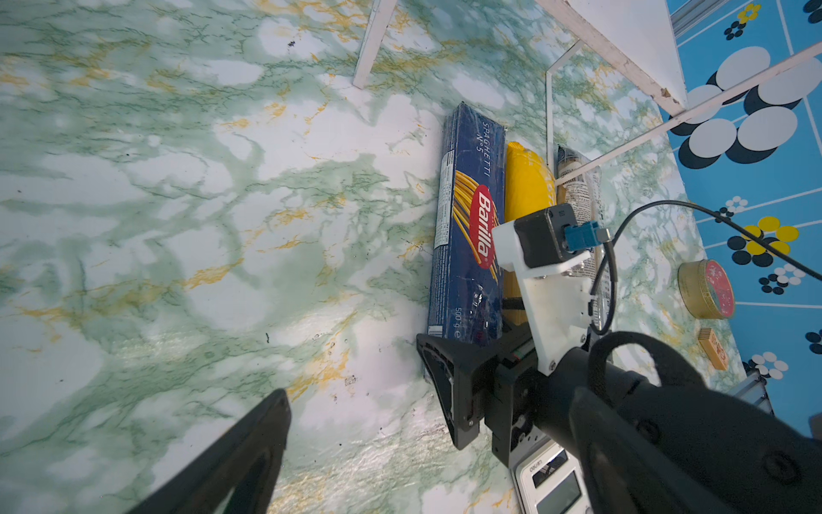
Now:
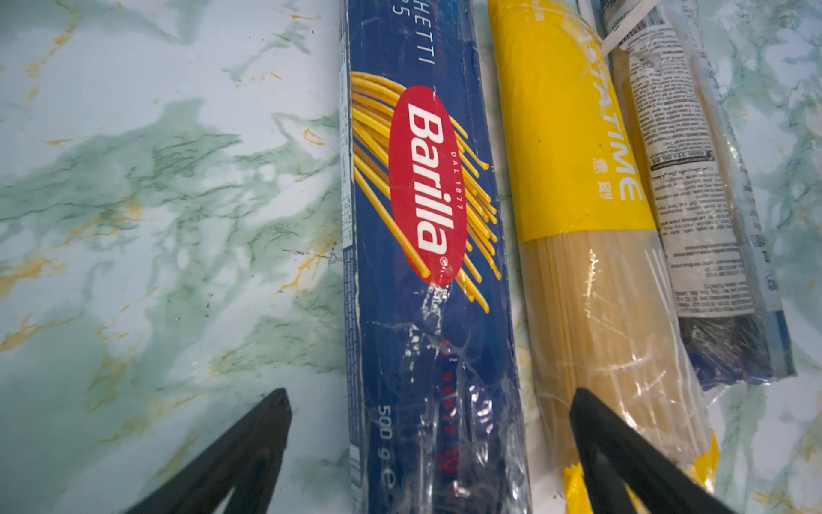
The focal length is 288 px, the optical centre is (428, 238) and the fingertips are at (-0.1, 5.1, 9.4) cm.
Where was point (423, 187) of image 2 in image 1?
[481, 228]
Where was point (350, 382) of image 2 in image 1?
[437, 301]
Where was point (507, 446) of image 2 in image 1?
[500, 336]
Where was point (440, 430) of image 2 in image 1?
[477, 323]
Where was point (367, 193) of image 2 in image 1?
[458, 224]
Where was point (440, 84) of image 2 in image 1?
[490, 185]
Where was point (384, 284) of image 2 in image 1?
[462, 262]
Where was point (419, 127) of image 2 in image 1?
[482, 202]
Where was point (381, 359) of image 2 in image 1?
[459, 290]
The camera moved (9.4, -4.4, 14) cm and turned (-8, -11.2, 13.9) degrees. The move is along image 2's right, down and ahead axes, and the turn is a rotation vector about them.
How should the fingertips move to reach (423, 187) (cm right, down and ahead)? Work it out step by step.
Same point in image 1: (481, 228)
Lens distortion: small
Without the rotation = (481, 228) rotated by (8, 11.2, -13.9) degrees = (534, 165)
Shift in x = 534 - 423 = 111 px
Pixels from centre = 534 - 428 = 106 px
Depth = (focal length × move right - pixels from centre × move ahead) / shift = (288 × 9.4 - 106 × 14) / 111 = (2707.2 - 1484) / 111 = 1223.2 / 111 = 11.0 cm
Right of the camera = (x - centre x) × depth / focal length = (423 - 428) × 11.0 / 288 = -0.2 cm
Down from the camera = (y - centre y) × depth / focal length = (187 - 238) × 11.0 / 288 = -1.9 cm
Offset = (right, down, depth) - fingertips = (-0.2, -1.9, 11.0) - (-0.1, 5.1, 9.4) = (-0.1, -7.0, 1.6) cm
Between the fingers? no
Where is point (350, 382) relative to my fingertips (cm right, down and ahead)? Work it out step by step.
Same point in image 1: (437, 301)
Lens distortion: small
Without the rotation = (437, 301) rotated by (8, 11.2, -13.9) degrees = (504, 250)
Shift in x = 504 - 350 = 154 px
Pixels from centre = 504 - 428 = 76 px
Depth = (focal length × move right - pixels from centre × move ahead) / shift = (288 × 9.4 - 76 × 14) / 154 = (2707.2 - 1064) / 154 = 1643.2 / 154 = 10.7 cm
Right of the camera ≈ -2.9 cm
Down from the camera ≈ 5.0 cm
Offset = (right, down, depth) - fingertips = (-2.9, 5.0, 10.7) - (-0.1, 5.1, 9.4) = (-2.8, -0.1, 1.3) cm
Between the fingers? maybe
